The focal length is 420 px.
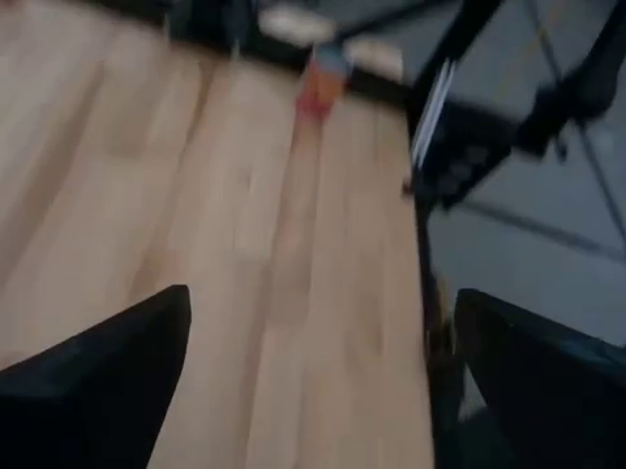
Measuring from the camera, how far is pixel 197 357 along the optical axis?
1.335ft

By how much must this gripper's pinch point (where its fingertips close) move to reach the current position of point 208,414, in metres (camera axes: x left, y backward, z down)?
(0.102, -0.273, 0.147)

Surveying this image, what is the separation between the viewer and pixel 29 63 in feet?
1.699

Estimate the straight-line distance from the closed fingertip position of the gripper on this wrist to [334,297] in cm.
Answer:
39.5

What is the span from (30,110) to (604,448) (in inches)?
23.34

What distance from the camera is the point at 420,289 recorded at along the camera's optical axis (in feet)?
1.822

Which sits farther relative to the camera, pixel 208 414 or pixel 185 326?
pixel 208 414

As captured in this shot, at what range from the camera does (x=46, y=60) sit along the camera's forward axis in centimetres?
53.1

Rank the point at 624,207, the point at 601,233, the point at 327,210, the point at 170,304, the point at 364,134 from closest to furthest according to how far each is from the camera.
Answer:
the point at 170,304
the point at 327,210
the point at 364,134
the point at 601,233
the point at 624,207

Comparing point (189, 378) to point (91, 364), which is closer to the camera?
point (91, 364)

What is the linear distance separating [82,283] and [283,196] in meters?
0.260

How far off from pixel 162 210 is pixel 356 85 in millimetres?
426

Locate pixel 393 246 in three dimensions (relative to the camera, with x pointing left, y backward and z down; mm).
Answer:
(-108, -578, 17)

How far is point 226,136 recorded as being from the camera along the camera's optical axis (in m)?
0.573

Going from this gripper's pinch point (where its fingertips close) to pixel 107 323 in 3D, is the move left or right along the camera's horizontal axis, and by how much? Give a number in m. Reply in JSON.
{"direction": "left", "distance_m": 0.045}

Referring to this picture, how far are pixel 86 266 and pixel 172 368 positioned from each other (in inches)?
14.79

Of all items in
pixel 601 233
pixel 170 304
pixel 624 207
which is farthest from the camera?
pixel 624 207

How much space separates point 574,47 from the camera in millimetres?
3496

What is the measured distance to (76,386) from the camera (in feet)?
0.187

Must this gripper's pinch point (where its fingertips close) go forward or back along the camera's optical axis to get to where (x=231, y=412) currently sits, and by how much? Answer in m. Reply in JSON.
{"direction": "forward", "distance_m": 0.282}

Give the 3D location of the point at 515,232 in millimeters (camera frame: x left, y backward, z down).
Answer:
(-986, -2099, -9)

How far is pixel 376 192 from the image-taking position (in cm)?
62.1

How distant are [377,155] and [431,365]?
0.326 m

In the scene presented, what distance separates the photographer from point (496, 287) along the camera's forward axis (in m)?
1.857

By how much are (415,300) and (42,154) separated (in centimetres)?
47.5

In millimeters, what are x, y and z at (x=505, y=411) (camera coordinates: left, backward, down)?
(-40, -89, 37)

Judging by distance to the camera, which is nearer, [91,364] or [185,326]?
[91,364]
